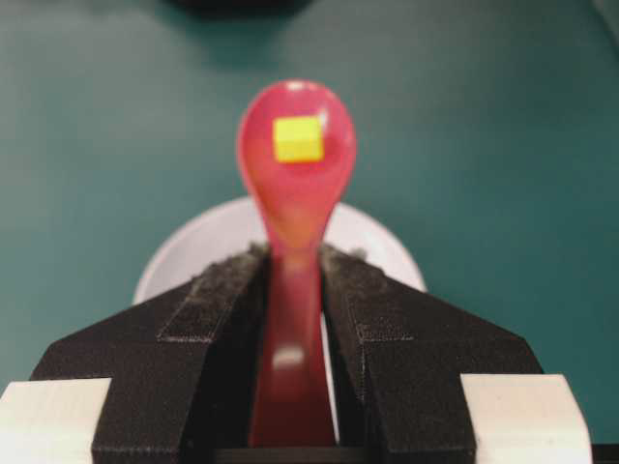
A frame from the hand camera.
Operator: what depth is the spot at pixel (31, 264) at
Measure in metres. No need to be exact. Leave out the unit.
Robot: 0.43
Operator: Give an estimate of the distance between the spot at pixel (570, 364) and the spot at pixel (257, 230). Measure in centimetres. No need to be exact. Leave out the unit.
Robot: 21
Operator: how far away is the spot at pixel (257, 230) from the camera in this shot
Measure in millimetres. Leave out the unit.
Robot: 389
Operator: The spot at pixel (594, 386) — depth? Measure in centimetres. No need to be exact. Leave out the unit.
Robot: 38
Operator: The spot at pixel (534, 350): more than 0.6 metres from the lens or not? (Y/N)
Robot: N.
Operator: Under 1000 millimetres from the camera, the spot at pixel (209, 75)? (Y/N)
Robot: Y.
